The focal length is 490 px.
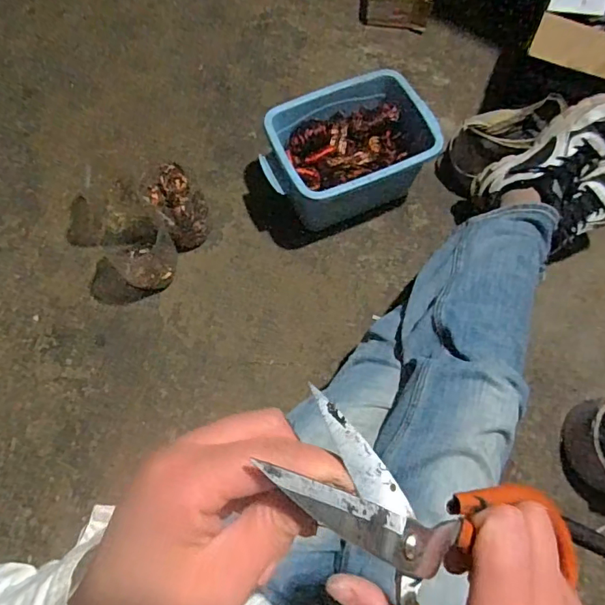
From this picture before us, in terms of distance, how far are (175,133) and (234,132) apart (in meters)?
0.116

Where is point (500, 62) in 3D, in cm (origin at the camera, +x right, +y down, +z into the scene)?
(40.7, -49.3, 100.8)

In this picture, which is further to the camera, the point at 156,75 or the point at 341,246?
the point at 156,75

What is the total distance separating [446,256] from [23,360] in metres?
0.720

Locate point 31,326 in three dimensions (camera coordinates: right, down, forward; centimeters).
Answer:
(-47.4, 4.2, 85.7)

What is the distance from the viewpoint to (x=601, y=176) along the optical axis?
76.1cm

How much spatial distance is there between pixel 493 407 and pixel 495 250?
0.264 meters

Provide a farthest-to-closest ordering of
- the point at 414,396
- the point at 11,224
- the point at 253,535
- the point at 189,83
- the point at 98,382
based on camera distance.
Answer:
the point at 189,83
the point at 11,224
the point at 98,382
the point at 414,396
the point at 253,535

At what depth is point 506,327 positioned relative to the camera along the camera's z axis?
0.618 meters

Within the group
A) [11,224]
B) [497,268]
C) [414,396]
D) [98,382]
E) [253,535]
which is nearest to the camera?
[253,535]

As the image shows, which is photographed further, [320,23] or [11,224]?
[320,23]

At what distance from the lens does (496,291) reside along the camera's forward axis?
2.148 feet

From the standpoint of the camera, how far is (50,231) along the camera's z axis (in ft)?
2.979

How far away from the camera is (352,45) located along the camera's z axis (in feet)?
3.399

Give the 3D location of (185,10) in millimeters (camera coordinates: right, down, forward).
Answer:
(-261, -651, 1090)

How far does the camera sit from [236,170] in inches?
37.53

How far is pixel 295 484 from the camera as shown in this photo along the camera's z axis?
184mm

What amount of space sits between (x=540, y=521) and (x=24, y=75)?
3.881 feet

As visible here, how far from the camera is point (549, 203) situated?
2.396 ft

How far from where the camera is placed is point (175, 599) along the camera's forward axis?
6.81 inches

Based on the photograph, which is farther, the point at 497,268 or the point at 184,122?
the point at 184,122

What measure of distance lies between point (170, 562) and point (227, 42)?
3.609 ft

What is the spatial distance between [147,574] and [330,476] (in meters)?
0.075
